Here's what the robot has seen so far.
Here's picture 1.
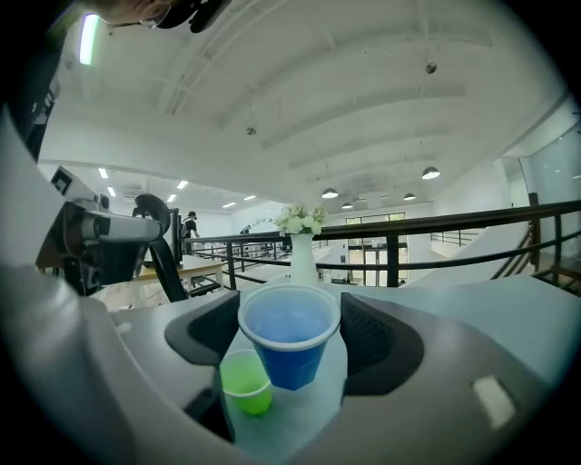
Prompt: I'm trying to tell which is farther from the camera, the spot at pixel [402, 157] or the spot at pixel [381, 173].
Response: spot at pixel [381, 173]

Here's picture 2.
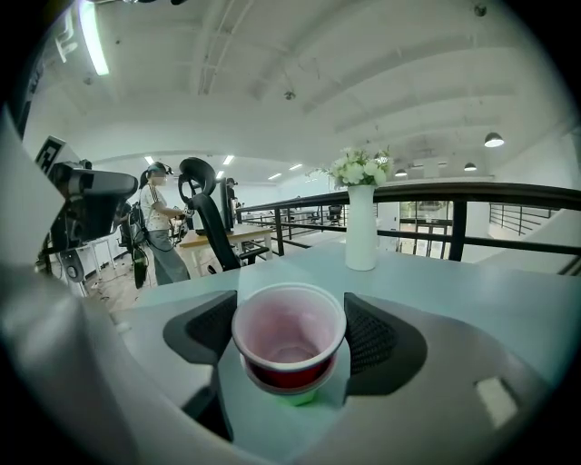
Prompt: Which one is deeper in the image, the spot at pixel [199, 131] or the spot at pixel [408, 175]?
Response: spot at pixel [408, 175]

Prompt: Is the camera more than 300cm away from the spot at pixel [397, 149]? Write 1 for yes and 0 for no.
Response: 1

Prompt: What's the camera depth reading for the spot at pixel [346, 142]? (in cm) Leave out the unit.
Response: 447

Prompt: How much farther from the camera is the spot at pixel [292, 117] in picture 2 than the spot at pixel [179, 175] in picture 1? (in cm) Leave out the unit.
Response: 93

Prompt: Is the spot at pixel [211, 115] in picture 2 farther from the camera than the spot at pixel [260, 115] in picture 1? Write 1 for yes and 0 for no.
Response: 0

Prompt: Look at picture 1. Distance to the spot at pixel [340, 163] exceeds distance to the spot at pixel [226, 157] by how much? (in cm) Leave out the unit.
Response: 146

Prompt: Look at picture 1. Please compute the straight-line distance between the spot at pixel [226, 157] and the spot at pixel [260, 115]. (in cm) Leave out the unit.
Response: 135

